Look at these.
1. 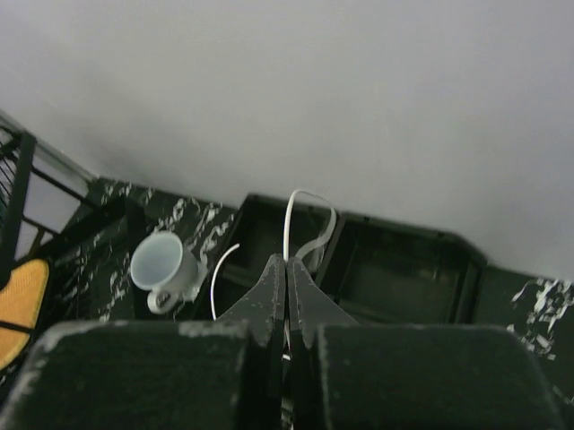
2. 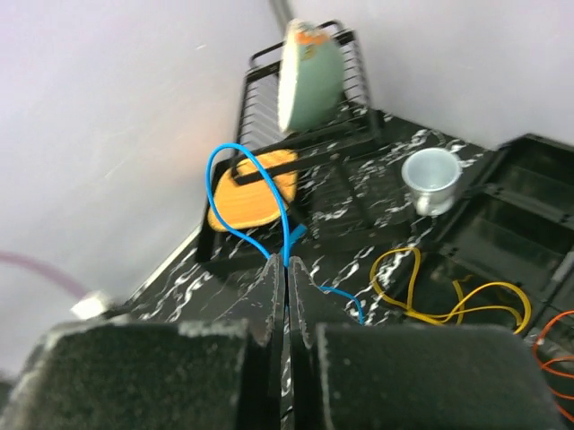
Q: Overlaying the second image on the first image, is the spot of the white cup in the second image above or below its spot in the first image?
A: above
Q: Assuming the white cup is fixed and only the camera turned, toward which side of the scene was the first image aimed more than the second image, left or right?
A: right
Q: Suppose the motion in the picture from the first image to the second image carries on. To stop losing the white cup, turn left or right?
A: right
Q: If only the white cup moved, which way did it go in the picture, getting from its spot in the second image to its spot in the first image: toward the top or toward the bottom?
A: toward the bottom
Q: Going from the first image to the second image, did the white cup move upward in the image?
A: yes
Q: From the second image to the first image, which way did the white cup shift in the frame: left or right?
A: left
